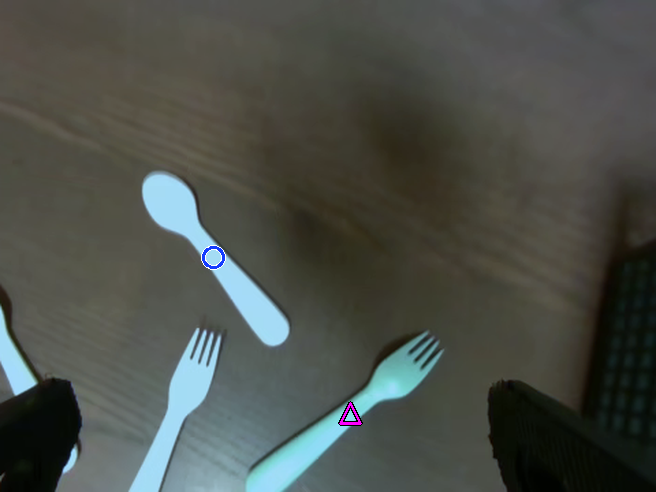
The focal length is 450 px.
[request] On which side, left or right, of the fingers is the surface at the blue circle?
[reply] Left
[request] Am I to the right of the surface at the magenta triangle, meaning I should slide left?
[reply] No
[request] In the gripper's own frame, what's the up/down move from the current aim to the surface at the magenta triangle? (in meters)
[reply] Down 0.155 m
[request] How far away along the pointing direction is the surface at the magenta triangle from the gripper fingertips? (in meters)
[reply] 0.144 m
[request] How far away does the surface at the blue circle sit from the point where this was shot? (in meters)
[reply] 0.323 m
